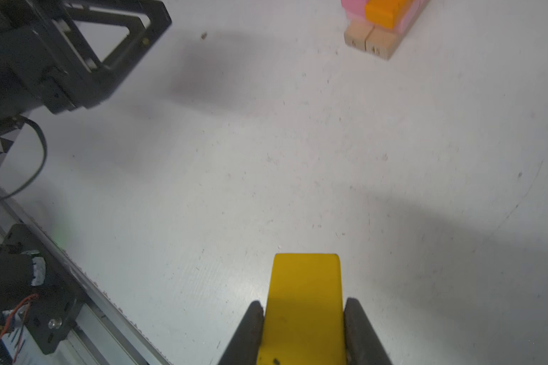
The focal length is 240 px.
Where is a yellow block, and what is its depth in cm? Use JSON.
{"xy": [302, 349], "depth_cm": 7.1}
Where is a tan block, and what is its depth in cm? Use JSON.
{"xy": [356, 34], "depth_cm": 22.4}
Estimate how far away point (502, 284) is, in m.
0.158
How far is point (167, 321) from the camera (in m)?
0.227
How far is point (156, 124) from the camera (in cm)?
29.8
